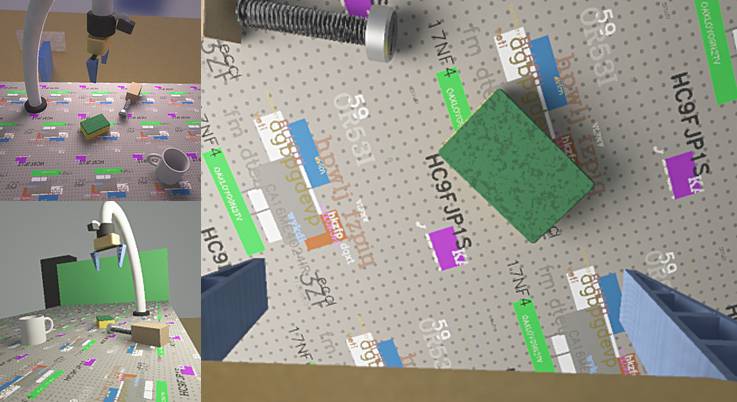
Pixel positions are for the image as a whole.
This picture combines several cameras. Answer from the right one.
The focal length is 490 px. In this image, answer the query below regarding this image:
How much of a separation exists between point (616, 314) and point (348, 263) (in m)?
0.23

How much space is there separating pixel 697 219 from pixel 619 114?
0.11 meters

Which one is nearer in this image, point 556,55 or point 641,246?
point 556,55

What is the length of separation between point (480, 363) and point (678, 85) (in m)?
0.28

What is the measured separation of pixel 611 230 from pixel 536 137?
0.11 metres

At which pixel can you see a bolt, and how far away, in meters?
(326,25), 0.336 meters

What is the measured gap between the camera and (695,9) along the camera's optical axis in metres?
0.35

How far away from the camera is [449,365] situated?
1.379ft

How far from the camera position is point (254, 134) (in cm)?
38.2

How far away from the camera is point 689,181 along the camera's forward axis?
14.93 inches

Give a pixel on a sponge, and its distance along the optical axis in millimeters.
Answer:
[516,166], 344 millimeters

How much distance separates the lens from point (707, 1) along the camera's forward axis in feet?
1.15

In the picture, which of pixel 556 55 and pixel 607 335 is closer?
pixel 556 55

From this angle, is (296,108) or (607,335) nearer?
(296,108)

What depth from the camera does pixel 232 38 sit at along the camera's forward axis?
0.35 m

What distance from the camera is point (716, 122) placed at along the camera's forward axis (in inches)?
14.53

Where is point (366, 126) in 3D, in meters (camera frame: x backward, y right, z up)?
(-0.378, -0.079, 0.057)

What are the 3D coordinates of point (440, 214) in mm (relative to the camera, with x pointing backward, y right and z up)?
(-391, -23, -10)

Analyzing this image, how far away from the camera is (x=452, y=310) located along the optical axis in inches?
16.11
